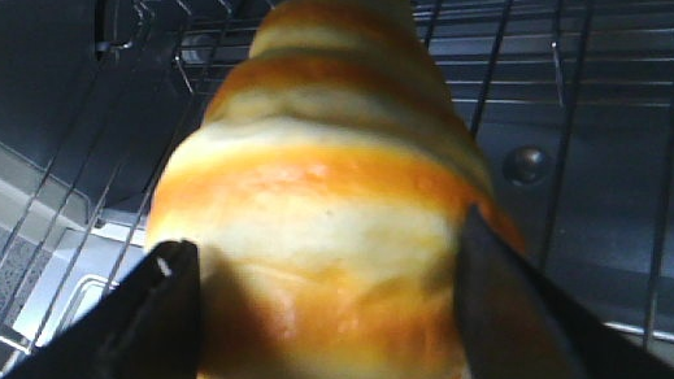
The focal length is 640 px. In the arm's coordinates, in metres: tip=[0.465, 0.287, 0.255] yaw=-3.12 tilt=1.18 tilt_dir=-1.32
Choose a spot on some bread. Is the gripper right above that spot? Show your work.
Bread: at (326, 181)
Spot straight below the gripper: (329, 283)
Gap right in the picture ≈ 0.011 m
Gap up in the picture ≈ 0.006 m
Picture right, in the arm's axes = (cos(yaw), sin(yaw)) = (cos(-3.12), sin(-3.12)) = (-1.000, -0.022)
Picture up, in the arm's axes = (-sin(yaw), cos(yaw)) = (0.022, -1.000)
Move = gap right · picture right + gap up · picture up = 0.011 · (-1.000, -0.022) + 0.006 · (0.022, -1.000) = (-0.011, -0.006) m
Goal = tip + move = (0.465, 0.287) + (-0.011, -0.006) = (0.454, 0.281) m
Length of the move = √((-0.011)² + (-0.006)²) = 0.013 m
Lined up (within 0.02 m)? 0.013 < 0.02, so yes
